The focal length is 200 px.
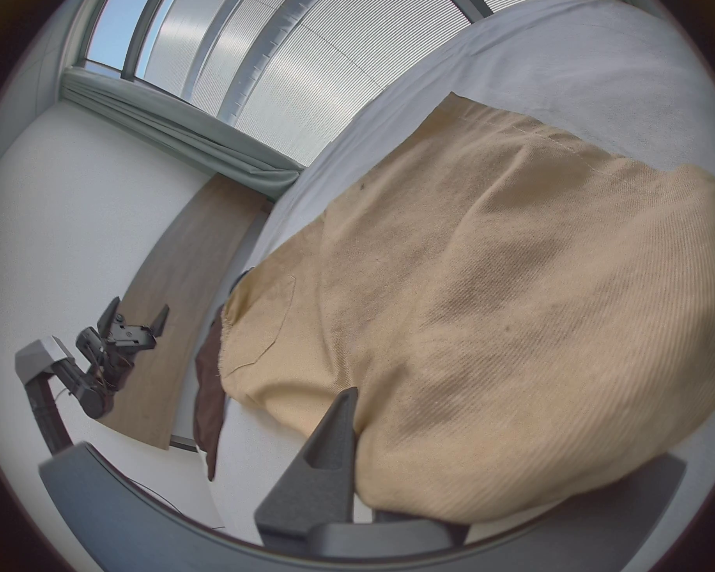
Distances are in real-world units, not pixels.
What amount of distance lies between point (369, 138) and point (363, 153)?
0.068 m

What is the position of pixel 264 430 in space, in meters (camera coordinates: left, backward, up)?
(0.103, -0.183, -0.159)

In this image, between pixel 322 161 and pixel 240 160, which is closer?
pixel 322 161

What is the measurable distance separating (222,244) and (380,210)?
3.725 ft

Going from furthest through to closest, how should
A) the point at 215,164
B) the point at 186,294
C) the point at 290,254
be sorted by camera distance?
1. the point at 215,164
2. the point at 186,294
3. the point at 290,254

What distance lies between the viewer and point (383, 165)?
6.63 inches

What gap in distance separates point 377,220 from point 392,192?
0.085ft

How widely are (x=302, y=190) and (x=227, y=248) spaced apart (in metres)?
0.641

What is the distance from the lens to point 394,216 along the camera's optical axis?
13.2cm

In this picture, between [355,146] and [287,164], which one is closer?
[355,146]

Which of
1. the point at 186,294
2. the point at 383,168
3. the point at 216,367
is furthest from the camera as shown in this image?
the point at 186,294

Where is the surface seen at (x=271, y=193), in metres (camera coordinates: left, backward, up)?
(0.547, -1.167, 0.585)

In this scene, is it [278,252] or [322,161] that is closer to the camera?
[278,252]

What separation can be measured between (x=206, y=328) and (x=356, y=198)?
952 millimetres

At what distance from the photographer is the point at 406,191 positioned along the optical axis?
13.6cm

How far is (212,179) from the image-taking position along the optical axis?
1029 millimetres

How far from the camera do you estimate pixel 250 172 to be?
1025 millimetres

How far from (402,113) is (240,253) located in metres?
1.043

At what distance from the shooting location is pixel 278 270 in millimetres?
247

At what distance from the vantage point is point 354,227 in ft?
0.487

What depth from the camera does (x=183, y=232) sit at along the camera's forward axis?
83.8 centimetres

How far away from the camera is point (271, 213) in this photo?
1.166 meters

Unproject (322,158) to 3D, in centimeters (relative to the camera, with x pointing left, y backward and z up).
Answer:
(13.5, -70.0, 49.3)
